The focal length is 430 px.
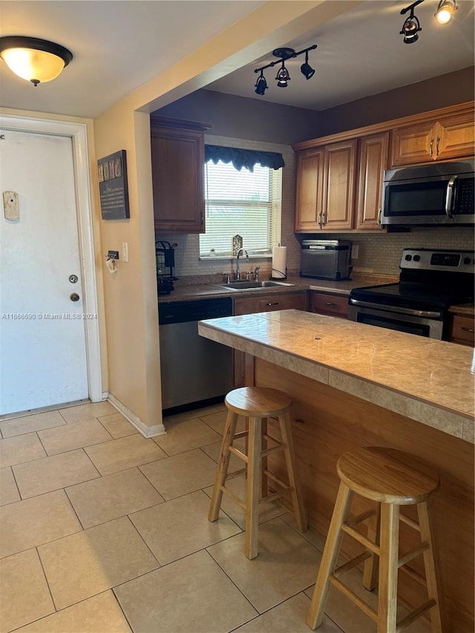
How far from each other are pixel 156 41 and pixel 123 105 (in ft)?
3.19

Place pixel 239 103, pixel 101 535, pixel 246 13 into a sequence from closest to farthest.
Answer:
pixel 246 13 → pixel 101 535 → pixel 239 103

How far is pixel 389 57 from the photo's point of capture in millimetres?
2988

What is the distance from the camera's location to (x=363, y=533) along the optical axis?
1.80m

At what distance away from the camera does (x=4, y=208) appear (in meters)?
3.13

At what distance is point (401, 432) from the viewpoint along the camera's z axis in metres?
1.60

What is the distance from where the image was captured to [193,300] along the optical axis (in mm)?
3264

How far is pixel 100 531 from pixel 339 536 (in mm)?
1236

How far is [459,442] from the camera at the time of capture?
1.40 meters

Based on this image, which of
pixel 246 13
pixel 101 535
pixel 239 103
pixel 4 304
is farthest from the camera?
pixel 239 103

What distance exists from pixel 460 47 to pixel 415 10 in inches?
28.6

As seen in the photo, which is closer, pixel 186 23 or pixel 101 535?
pixel 186 23

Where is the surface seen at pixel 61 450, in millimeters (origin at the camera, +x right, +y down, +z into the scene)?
(-1171, 892, 2867)

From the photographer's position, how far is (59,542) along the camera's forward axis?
2.03 metres

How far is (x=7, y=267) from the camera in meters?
3.21

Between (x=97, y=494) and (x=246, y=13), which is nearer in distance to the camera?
(x=246, y=13)

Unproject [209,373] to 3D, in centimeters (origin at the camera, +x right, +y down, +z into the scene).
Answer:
(-22, 46, 347)

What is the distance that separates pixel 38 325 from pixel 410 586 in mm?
2975

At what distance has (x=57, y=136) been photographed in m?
3.26

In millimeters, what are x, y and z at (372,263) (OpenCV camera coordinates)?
(1275, -496, 4062)

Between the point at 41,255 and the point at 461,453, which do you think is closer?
the point at 461,453

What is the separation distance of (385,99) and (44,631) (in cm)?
425

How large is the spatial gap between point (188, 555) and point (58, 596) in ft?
1.78
